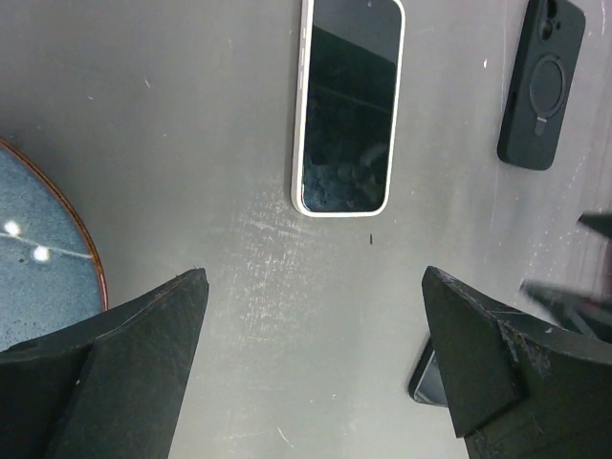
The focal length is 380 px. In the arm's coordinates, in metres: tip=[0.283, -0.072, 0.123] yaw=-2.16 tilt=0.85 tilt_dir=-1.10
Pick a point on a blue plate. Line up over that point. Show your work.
Blue plate: pixel (38, 267)
Going straight down, the gripper lands at: (234, 236)
Gap right in the image ≈ -0.105 m
Gap up in the image ≈ -0.004 m
Image right, in the arm's axes = (cos(yaw), sin(yaw)) = (cos(-2.16), sin(-2.16)) = (-0.556, -0.831)
Image up, in the arm's axes = (-sin(yaw), cos(yaw)) = (0.831, -0.556)
Move = gap right × image right + gap up × image up = -0.105 × (-0.556, -0.831) + (-0.004) × (0.831, -0.556) = (0.055, 0.089) m
Goal = tip + move = (0.283, -0.072) + (0.055, 0.089) = (0.338, 0.017) m
Distance to move = √(0.055² + 0.089²) = 0.105 m
Lined up before moving (within 0.02 m)? 0.105 ≥ 0.02, so no
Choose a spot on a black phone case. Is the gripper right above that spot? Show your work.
Black phone case: pixel (541, 80)
Going straight down, the gripper lands at: (234, 236)
Gap right in the image ≈ 0.286 m
Gap up in the image ≈ 0.123 m
Image right, in the arm's axes = (cos(yaw), sin(yaw)) = (cos(-2.16), sin(-2.16)) = (-0.556, -0.831)
Image up, in the arm's axes = (-sin(yaw), cos(yaw)) = (0.831, -0.556)
Move = gap right × image right + gap up × image up = 0.286 × (-0.556, -0.831) + 0.123 × (0.831, -0.556) = (-0.057, -0.306) m
Goal = tip + move = (0.283, -0.072) + (-0.057, -0.306) = (0.226, -0.378) m
Distance to move = √((-0.057)² + (-0.306)²) = 0.311 m
Lined up (within 0.02 m)? 0.311 ≥ 0.02, so no
